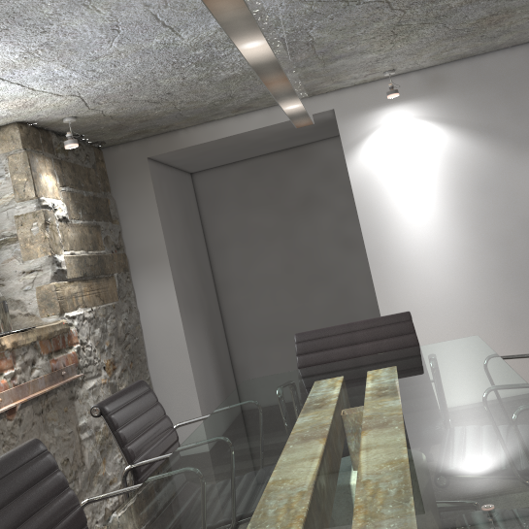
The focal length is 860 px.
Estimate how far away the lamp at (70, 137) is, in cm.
471.7
